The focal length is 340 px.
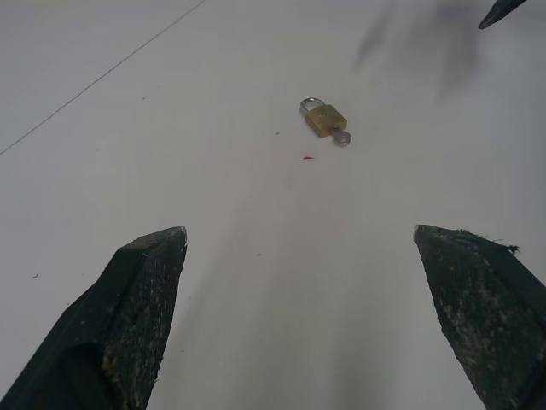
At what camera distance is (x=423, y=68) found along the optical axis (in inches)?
11.44

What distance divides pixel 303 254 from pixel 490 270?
124 millimetres

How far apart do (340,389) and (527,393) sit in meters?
0.095

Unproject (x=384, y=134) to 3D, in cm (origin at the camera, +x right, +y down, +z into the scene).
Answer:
(8.0, -5.2, 24.3)

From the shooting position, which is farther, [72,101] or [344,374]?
[72,101]

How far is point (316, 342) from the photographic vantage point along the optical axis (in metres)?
0.156

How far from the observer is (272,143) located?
246 millimetres

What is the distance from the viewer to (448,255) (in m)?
0.081

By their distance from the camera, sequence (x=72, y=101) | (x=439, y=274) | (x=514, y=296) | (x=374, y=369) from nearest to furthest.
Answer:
(x=514, y=296) → (x=439, y=274) → (x=374, y=369) → (x=72, y=101)

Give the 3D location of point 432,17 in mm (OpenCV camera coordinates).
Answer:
(163, -193, 340)

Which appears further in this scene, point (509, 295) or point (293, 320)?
point (293, 320)

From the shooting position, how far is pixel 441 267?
85mm

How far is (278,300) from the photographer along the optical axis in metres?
0.172

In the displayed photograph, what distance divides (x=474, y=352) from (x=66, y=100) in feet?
1.156

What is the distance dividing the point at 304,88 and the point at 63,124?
206mm

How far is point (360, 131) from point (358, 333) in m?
0.149

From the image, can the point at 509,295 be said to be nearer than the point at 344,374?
Yes

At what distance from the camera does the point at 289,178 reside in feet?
0.738

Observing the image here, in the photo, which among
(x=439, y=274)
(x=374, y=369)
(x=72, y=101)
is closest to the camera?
(x=439, y=274)

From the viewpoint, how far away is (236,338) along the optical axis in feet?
0.520

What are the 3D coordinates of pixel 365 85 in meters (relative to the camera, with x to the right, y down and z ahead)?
(0.077, -0.101, 0.281)

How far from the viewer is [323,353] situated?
0.153 metres

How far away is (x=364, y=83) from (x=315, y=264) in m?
0.176
